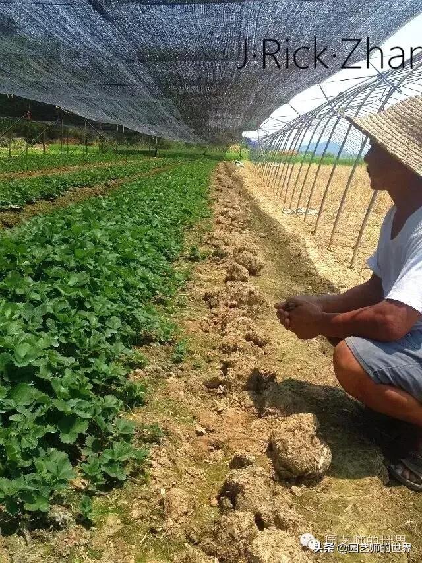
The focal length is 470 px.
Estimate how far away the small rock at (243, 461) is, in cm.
237.9
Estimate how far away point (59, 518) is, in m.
1.788
